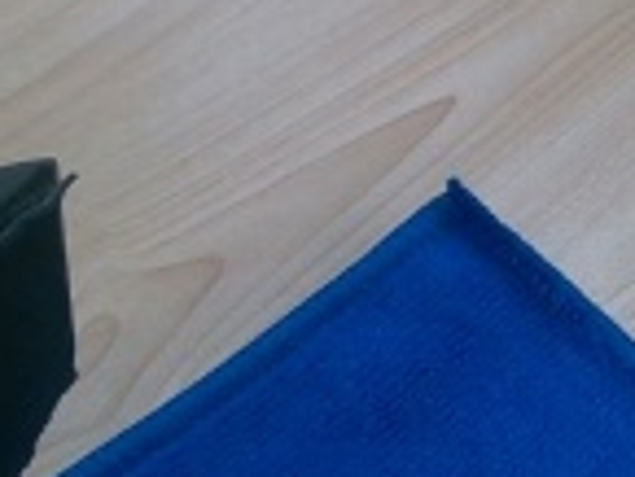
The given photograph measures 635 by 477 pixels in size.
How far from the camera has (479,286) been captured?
19.0 centimetres

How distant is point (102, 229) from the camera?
0.210 m

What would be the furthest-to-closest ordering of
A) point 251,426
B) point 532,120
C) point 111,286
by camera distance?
point 532,120, point 111,286, point 251,426

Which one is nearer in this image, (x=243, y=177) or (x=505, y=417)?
(x=505, y=417)

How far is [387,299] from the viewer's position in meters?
0.189

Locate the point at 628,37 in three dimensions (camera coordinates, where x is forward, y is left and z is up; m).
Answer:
(0.247, -0.083, 0.054)

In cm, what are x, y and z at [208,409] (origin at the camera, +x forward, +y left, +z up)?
(18.0, 2.0, -3.1)

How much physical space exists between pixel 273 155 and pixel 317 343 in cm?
5.5

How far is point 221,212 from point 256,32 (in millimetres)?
54

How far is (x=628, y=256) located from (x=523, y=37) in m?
0.066

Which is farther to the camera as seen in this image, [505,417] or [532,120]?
[532,120]

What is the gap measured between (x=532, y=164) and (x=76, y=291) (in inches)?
4.28

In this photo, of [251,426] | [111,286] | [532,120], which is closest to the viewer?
[251,426]

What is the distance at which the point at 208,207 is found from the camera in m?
0.214

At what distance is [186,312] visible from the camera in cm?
20.2

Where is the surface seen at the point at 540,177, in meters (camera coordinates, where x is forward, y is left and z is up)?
(0.225, -0.053, 0.015)

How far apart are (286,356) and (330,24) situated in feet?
0.321

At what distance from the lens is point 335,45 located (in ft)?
0.786

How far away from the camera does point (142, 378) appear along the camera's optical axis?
19.5cm

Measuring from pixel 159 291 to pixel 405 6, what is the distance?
102 mm

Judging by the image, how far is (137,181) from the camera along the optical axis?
0.217 meters

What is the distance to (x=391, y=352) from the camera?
0.186m
